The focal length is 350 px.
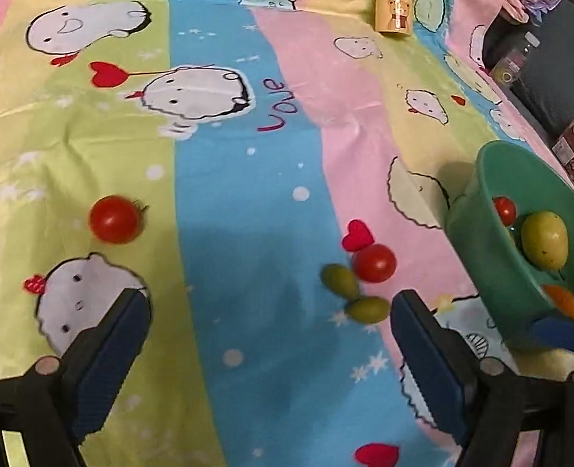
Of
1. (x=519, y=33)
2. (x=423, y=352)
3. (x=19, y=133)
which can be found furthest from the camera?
(x=519, y=33)

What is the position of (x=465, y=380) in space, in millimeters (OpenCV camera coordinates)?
(42, 35, 71)

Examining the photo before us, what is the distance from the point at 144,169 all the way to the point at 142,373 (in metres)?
0.136

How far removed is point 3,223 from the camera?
0.540ft

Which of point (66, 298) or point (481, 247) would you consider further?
point (481, 247)

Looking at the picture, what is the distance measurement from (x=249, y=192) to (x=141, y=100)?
0.415 ft

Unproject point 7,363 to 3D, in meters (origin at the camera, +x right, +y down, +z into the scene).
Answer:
(-0.138, 0.070, 0.126)

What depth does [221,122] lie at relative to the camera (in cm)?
26.3

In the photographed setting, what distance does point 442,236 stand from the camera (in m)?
0.251

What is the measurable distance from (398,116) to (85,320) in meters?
0.371

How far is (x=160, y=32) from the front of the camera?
0.349 metres

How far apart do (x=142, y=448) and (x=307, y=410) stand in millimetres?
95

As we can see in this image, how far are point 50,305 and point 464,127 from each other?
1.633ft

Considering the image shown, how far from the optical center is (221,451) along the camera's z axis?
159 mm

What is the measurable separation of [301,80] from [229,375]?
300 mm

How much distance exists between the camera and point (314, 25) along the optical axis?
1.501 ft

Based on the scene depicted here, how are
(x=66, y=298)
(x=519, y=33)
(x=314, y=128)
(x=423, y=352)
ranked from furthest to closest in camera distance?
(x=519, y=33) > (x=314, y=128) > (x=66, y=298) > (x=423, y=352)

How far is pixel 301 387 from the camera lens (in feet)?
0.640

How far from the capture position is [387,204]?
277 millimetres

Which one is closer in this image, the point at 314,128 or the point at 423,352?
the point at 423,352

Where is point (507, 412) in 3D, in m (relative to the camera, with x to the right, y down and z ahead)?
(0.047, 0.039, 0.057)

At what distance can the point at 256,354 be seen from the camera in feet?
0.658

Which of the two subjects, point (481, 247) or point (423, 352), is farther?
point (481, 247)
